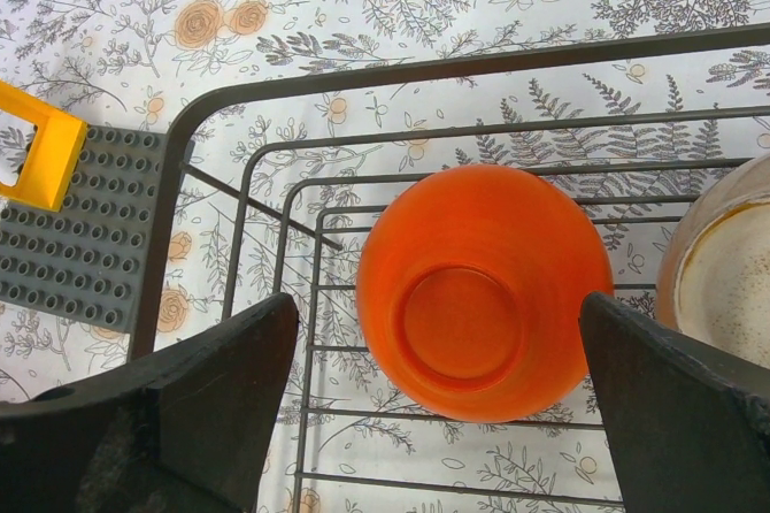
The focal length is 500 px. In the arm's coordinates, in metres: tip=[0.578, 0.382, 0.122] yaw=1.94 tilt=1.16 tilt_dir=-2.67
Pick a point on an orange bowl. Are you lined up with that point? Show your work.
Orange bowl: at (484, 259)
Spot straight below the gripper: (454, 313)
Gap right in the picture: about 0.011 m
Gap up in the picture: about 0.018 m
Picture right, in the arm's axes = (cos(yaw), sin(yaw)) = (cos(1.94), sin(1.94)) = (-0.361, 0.933)
Picture up, in the arm's axes = (-sin(yaw), cos(yaw)) = (-0.933, -0.361)
Move = gap right * picture right + gap up * picture up = 0.011 * (-0.361, 0.933) + 0.018 * (-0.933, -0.361) = (-0.021, 0.004) m
Target = tip + move = (0.578, 0.382) + (-0.021, 0.004) = (0.557, 0.386) m
Length of the move = sqrt((-0.021)^2 + 0.004^2) = 0.021 m
Lined up (within 0.02 m)? 0.021 >= 0.02, so no
